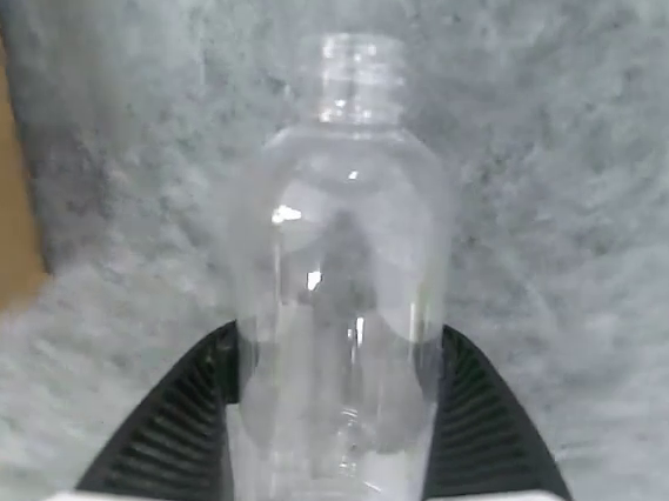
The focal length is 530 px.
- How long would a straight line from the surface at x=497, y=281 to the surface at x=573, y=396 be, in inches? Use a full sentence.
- The distance of the surface at x=497, y=281 from the surface at x=573, y=396 is about 1.6 in.
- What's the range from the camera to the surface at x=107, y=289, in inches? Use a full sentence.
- In this image, the depth of the surface at x=107, y=289 is roughly 5.0 in.
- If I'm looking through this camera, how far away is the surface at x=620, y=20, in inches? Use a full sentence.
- From the viewpoint of this photo, the surface at x=620, y=20 is 4.3 in away.
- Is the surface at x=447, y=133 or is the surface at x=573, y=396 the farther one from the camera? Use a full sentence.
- In terms of distance to the camera, between the surface at x=447, y=133 and the surface at x=573, y=396 the larger belongs to the surface at x=573, y=396.
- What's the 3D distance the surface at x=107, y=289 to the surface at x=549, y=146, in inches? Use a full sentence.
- Going straight from the surface at x=107, y=289 to the surface at x=549, y=146 covers 4.2 in.
